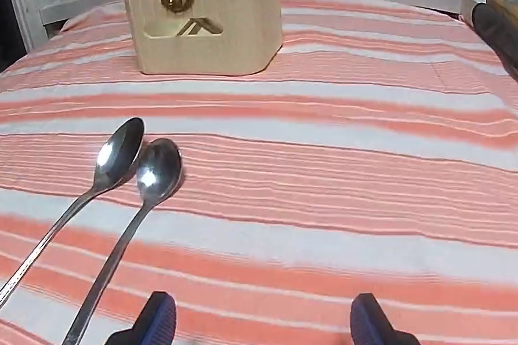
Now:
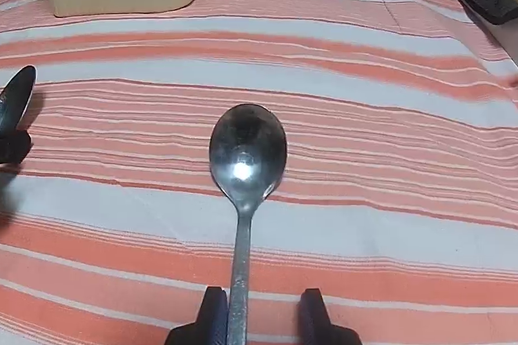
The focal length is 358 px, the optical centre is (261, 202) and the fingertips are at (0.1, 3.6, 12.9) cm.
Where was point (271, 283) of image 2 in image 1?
[346, 291]
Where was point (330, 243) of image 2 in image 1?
[391, 263]
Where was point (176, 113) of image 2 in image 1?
[265, 164]
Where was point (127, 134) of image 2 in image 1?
[228, 180]
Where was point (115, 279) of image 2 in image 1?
[224, 288]
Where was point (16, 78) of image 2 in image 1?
[124, 127]
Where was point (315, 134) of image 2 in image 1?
[379, 181]
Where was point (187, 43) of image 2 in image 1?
[267, 106]
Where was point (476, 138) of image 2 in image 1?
[509, 180]
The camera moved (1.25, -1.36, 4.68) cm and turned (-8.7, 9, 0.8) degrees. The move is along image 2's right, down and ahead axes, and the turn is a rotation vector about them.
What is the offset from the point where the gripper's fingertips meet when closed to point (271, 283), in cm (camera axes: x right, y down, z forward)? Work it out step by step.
Match in image 1: (346, 291)
Lens distortion: small
With the camera's turn undone = (346, 291) rotated by (8.7, -9, -0.8) degrees = (288, 233)
Parallax in y = 233 - 283 = -50 px
Pixels from centre = 233 - 202 = 31 px
Depth = (focal length · move down - pixels from centre · move ahead) / parallax = (358 · (-1.36) - 31 · 4.68) / (-50) = (-486.88 - 145.08) / (-50) = -631.96 / (-50) = 12.6 cm
Right of the camera = (x - centre x) · depth / focal length = (271 - 261) · 12.6 / 358 = 0.4 cm
Down from the camera = (y - centre y) · depth / focal length = (283 - 202) · 12.6 / 358 = 2.9 cm
Offset = (right, down, depth) - fingertips = (0.4, 2.9, 12.6) - (0.1, 3.6, 12.9) = (0.3, -0.7, -0.3) cm
Between the fingers? yes
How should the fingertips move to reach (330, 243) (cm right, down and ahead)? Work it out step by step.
Match in image 1: (391, 263)
Lens distortion: too large to triangulate
Estimated depth ≈ 14.5 cm
Right of the camera = (x - centre x) · depth / focal length = (330 - 261) · 14.5 / 358 = 2.8 cm
Down from the camera = (y - centre y) · depth / focal length = (243 - 202) · 14.5 / 358 = 1.7 cm
Offset = (right, down, depth) - fingertips = (2.8, 1.7, 14.5) - (0.1, 3.6, 12.9) = (2.7, -1.9, 1.6) cm
Between the fingers? no
